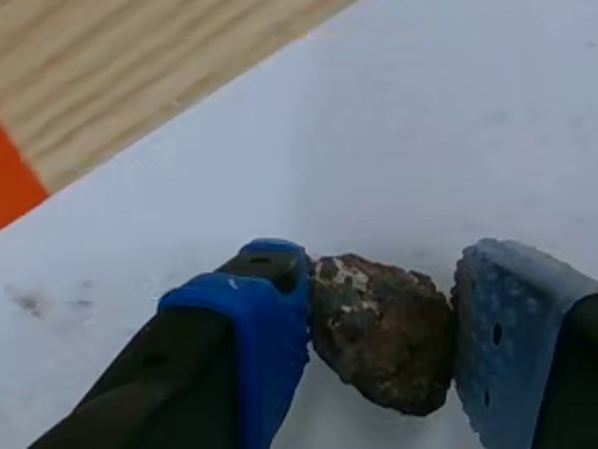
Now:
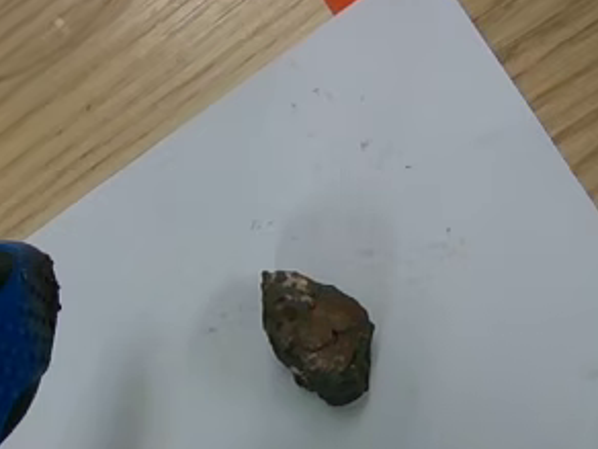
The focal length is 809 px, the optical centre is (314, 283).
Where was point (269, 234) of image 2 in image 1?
[479, 125]
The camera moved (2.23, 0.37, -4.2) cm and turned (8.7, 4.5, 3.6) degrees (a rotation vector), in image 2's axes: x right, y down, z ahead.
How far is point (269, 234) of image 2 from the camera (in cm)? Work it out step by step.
In image 1: (479, 125)
Lens distortion: small
With the camera's turn undone = (479, 125) rotated by (-8.7, -4.5, -3.6) degrees = (405, 243)
Parallax in x = 405 - 269 = 136 px
Pixels from centre = 405 - 314 = 91 px
Depth = (focal length * move right - pixels from centre * move ahead) / parallax = (809 * 2.23 - 91 * (-4.2)) / 136 = (1804.07 - (-382.2)) / 136 = 2186.27 / 136 = 16.1 cm
